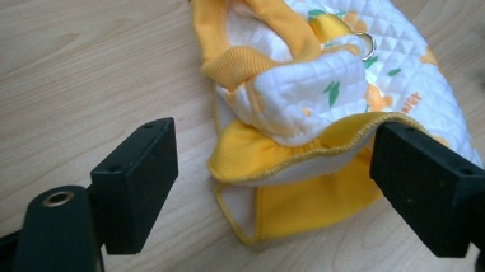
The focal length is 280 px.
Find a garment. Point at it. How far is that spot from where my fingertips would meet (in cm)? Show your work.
Where the fingertips would meet: at (272, 137), depth: about 11.4 cm
Garment: at (315, 83), depth: about 13.7 cm
Forward = object depth - fingertip depth = 13.7 - 11.4 = 2.3 cm
Right of the fingertips: about 2.3 cm
Down from the fingertips: about -2.6 cm
Straight-line distance = sqrt(forward^2 + right^2 + down^2) = sqrt(2.3^2 + 2.3^2 + (-2.6)^2) = 4.2 cm
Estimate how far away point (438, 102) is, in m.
0.17
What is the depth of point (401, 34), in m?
0.19
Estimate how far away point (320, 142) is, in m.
0.14
